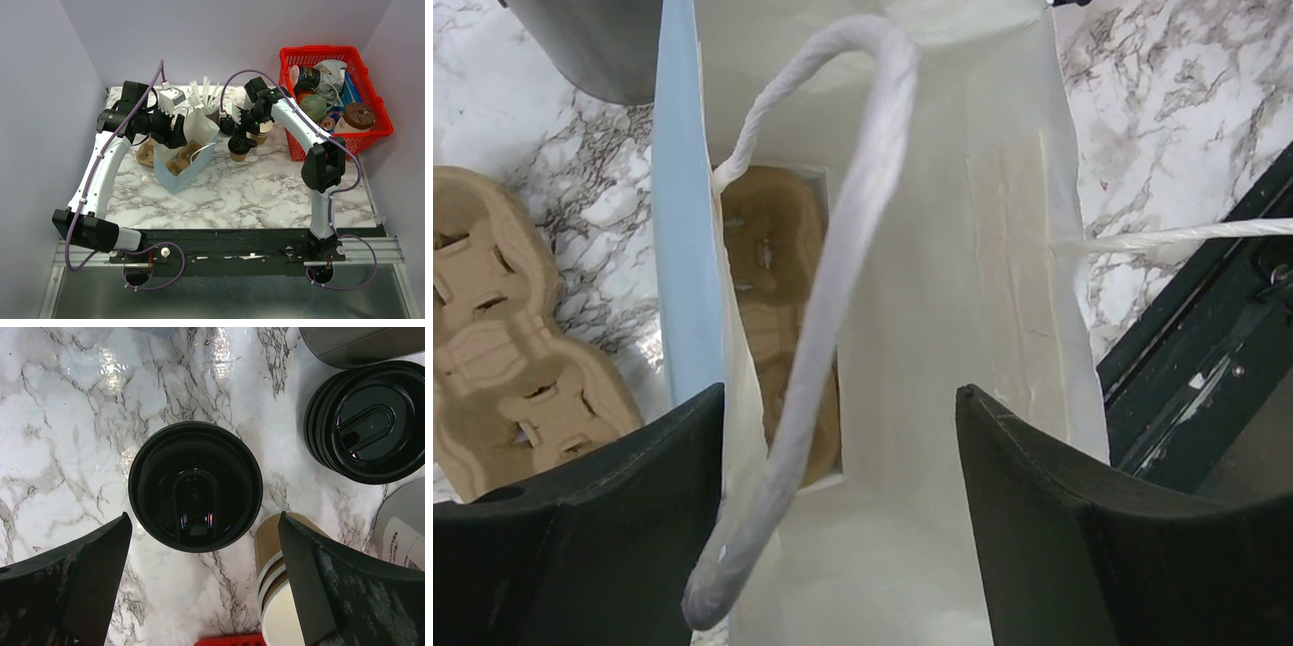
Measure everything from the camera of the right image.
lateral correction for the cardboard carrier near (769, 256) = Left.
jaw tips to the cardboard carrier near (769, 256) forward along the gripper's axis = 0.204 m.
